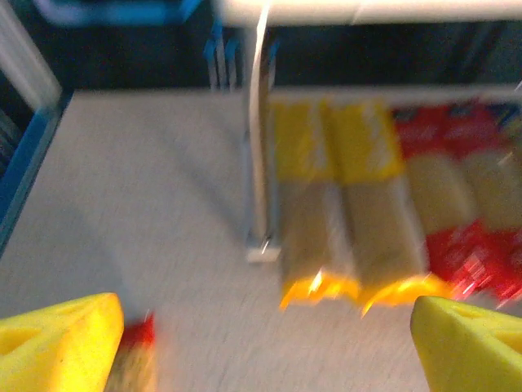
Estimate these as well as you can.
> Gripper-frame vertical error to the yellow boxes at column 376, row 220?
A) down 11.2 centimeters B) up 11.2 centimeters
A
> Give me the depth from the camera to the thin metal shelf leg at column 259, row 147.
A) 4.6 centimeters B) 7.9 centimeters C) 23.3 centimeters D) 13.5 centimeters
C
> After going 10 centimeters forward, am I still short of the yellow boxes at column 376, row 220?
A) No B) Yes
B
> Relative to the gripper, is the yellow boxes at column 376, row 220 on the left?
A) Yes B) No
B
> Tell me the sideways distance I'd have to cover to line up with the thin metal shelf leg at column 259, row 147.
left 0.5 centimeters
